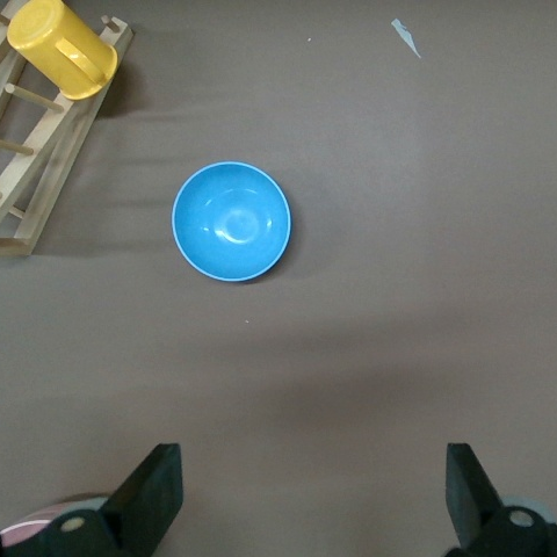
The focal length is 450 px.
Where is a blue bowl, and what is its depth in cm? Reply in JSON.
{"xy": [230, 209], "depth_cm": 54.7}
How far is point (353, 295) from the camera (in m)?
0.573
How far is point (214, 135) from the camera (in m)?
0.551
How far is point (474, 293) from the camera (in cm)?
57.4
